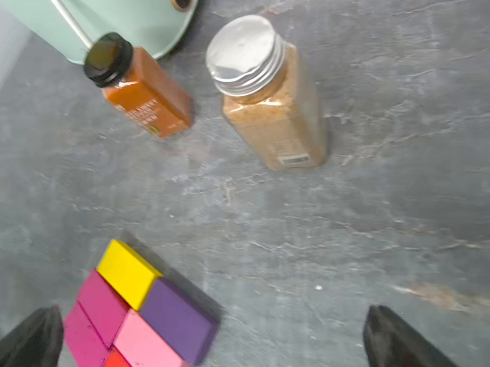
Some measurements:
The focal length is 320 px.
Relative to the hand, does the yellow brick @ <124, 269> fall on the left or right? Left, no doubt.
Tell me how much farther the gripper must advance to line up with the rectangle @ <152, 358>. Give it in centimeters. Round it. About 8 cm.
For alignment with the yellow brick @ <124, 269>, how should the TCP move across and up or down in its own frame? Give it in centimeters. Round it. The gripper should go 8 cm to the left and 13 cm down.
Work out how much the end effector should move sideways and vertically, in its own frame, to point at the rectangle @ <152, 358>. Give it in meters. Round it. Aligning the claw with the rectangle @ <152, 358> in the gripper's own frame takes 0.05 m to the left and 0.15 m down.
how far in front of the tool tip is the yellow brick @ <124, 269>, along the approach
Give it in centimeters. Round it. Close to 14 cm.
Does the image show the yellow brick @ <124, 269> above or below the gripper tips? In the image, the yellow brick @ <124, 269> is above the gripper tips.
